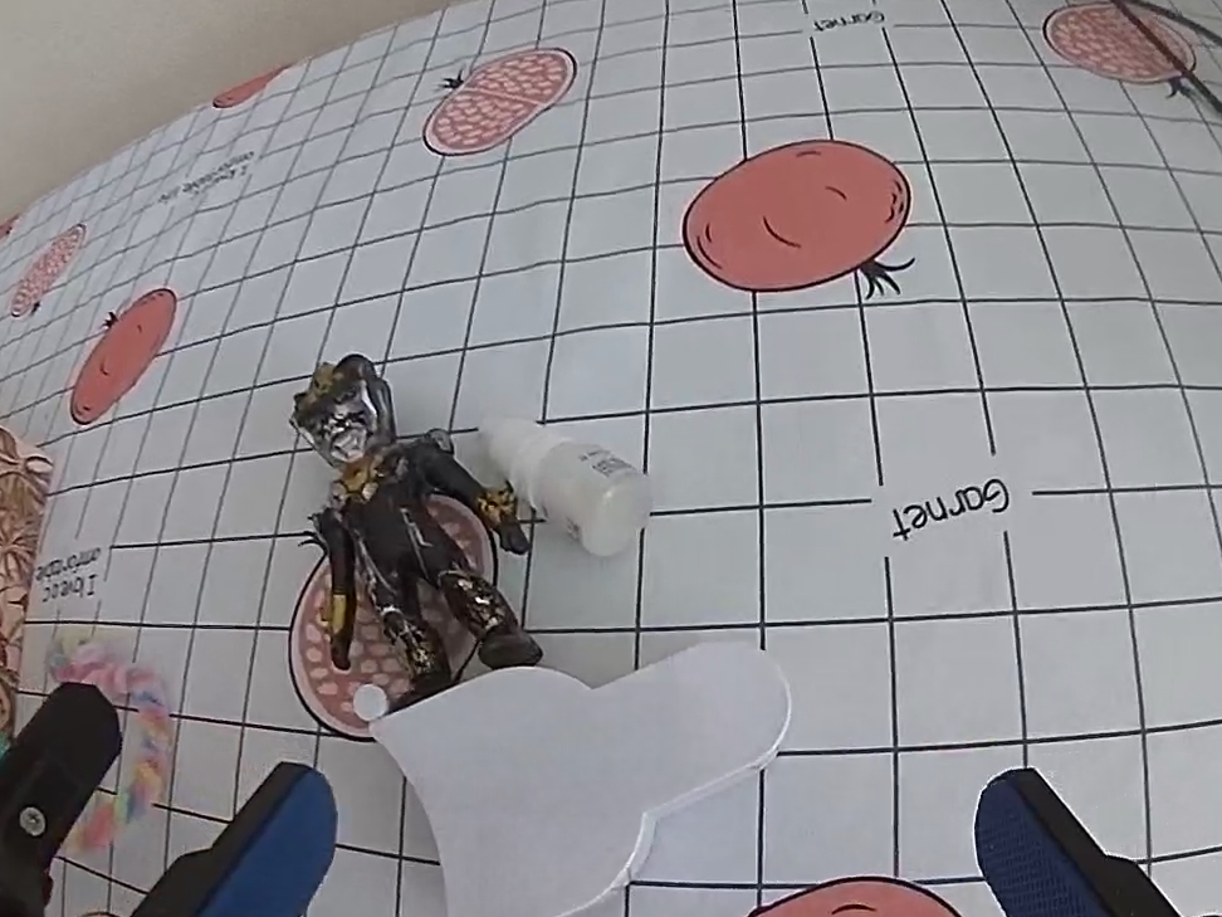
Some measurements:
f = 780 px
The width across the small white plastic bottle at (573,487) works out to 2.1 cm.
In this image, the depth of the white checked cloth at (888,361) is roughly 19.2 cm.
